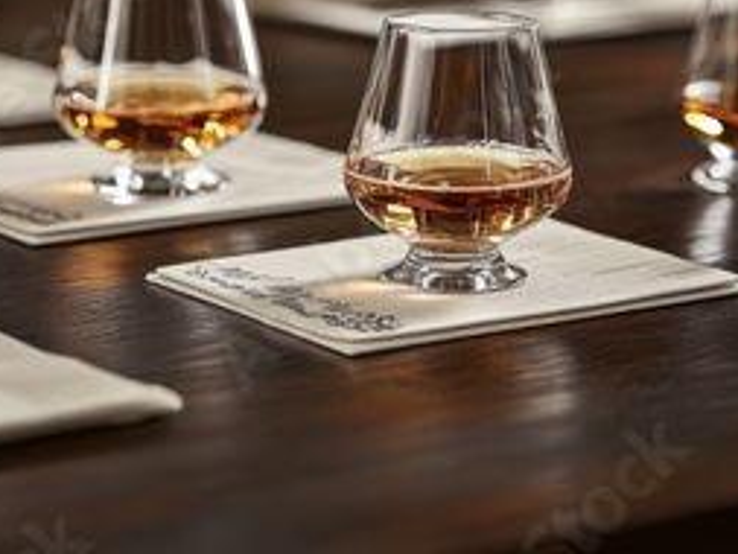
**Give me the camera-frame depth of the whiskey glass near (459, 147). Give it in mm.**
1501 millimetres.

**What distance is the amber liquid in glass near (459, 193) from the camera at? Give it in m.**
The depth is 1.496 metres.

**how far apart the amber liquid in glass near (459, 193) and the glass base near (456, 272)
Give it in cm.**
Roughly 4.8 centimetres in a straight line.

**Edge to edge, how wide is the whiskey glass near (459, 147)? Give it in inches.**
That'd be about 3.2 inches.

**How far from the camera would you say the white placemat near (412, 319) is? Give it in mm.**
Roughly 1471 millimetres from the viewpoint.

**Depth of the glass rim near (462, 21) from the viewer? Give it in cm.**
Looks like 153.4 centimetres.

